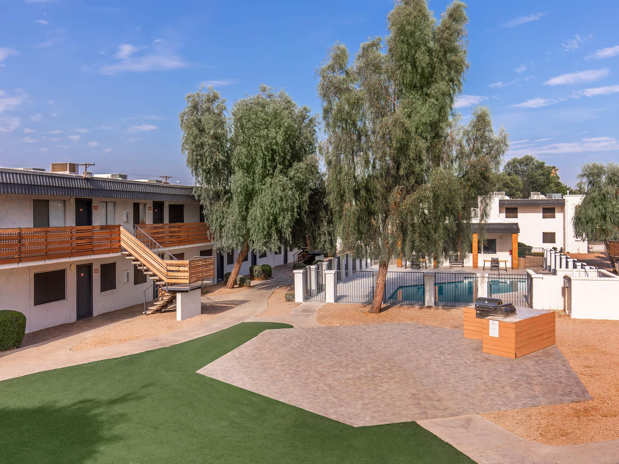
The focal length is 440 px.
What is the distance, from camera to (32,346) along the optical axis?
54.0 ft

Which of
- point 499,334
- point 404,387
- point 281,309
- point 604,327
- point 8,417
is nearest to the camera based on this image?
point 8,417

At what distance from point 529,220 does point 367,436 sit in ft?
139

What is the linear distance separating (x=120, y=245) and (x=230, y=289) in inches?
357

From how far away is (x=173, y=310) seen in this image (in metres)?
22.2

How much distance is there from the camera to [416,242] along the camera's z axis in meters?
19.0

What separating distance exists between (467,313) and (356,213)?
20.3ft

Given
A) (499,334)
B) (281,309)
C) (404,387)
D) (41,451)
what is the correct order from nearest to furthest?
(41,451) < (404,387) < (499,334) < (281,309)

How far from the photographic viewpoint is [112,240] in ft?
69.0

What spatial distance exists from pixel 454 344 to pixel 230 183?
15.8m

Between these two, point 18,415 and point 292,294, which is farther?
point 292,294

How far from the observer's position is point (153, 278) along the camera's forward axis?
2087 centimetres

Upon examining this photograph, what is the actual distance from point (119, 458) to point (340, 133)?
15.0m

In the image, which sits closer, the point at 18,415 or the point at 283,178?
the point at 18,415

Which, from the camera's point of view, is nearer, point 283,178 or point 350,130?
point 350,130

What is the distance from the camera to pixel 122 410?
1014cm

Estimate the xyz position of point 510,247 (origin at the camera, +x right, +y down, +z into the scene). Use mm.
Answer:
(17271, 1328, 37733)

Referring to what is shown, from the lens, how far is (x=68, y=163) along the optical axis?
23.2 metres

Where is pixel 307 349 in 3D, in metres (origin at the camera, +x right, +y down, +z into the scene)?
(-0.07, 4.06, 15.40)

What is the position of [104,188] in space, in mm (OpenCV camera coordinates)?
(-9683, -2052, 21130)

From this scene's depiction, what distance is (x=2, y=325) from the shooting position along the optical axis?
1546 cm

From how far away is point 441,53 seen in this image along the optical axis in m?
19.0

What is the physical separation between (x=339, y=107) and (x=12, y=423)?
15362 millimetres
